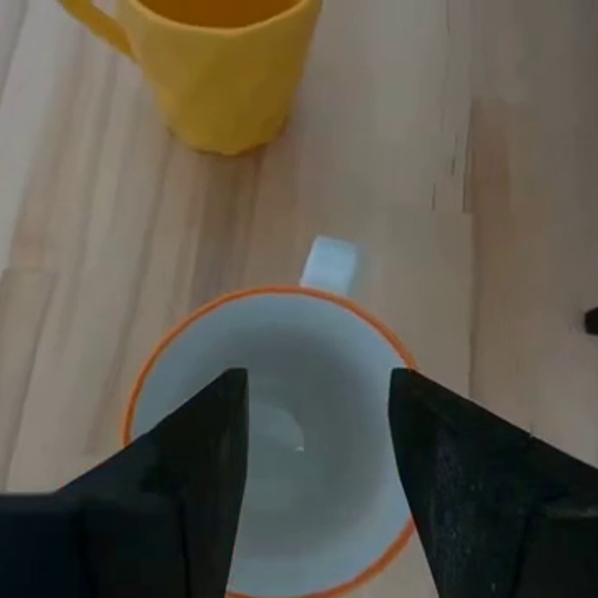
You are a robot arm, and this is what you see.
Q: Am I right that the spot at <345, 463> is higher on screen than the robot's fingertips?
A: no
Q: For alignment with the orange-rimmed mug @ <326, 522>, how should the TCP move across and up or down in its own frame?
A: right by 3 mm / down by 54 mm
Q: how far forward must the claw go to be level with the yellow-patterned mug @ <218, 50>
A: around 123 mm
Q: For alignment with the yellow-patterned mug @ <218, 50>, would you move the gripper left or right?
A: left
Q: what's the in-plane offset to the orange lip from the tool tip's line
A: right by 15 mm / down by 60 mm
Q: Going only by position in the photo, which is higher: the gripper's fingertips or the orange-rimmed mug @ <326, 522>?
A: the gripper's fingertips
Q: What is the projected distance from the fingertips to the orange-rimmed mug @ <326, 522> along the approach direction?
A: around 26 mm
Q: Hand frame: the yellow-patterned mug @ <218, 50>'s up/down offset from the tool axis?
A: up by 76 mm
